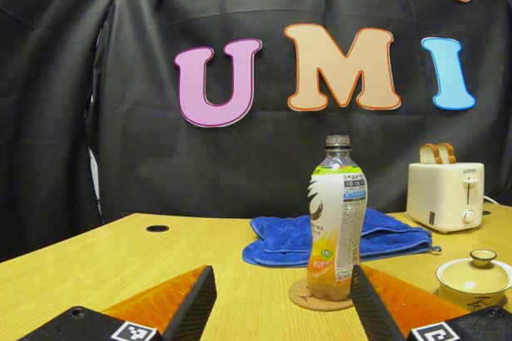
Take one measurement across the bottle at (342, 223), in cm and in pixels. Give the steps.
Actual size ≈ 5.5 cm
Endpoints: (310, 219), (363, 227)
Size in pixels = √((363 − 310)² + (227 − 219)²) = 54 px
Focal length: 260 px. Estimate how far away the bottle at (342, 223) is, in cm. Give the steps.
Depth = focal length × actual size / size in pixels = 260 × 5.5 / 54 = 26.5 cm
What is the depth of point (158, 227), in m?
0.58
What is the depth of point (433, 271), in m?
0.31
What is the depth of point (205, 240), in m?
0.51
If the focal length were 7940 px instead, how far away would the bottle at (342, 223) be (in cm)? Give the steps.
Depth = focal length × actual size / size in pixels = 7940 × 5.5 / 54 = 808.7 cm
